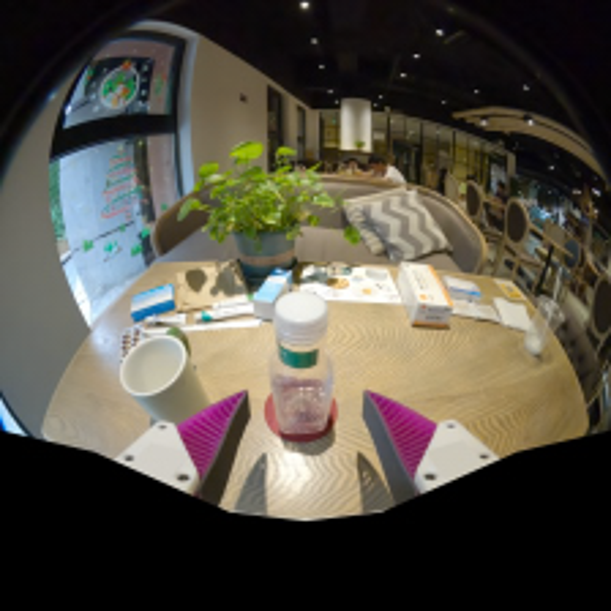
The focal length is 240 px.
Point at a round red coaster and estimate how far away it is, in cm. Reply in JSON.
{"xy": [317, 435], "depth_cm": 24.3}
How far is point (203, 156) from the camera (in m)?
1.50
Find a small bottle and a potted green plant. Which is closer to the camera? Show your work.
Small bottle: pixel (301, 366), depth ≈ 18.2 cm
Potted green plant: pixel (263, 211), depth ≈ 40.7 cm
Comparison: 18.2 < 40.7
Closer to the camera: small bottle
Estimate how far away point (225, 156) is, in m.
1.85
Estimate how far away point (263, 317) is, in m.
0.41
